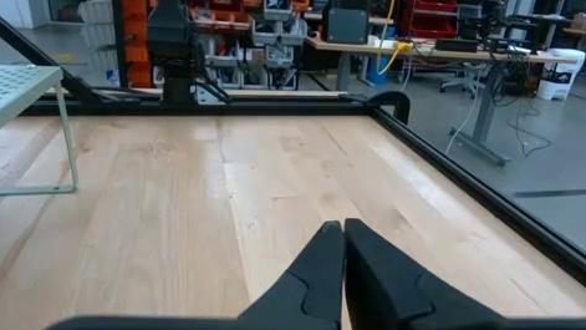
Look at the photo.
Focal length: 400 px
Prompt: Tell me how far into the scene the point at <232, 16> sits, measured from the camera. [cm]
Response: 244.1 centimetres

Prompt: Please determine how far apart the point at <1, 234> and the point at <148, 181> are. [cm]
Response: 15.9 centimetres

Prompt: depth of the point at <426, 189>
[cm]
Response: 52.1 centimetres

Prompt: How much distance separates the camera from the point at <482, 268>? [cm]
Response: 37.6 centimetres

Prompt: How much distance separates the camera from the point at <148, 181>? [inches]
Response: 19.5 inches

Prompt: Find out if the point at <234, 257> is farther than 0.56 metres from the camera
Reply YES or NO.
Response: NO

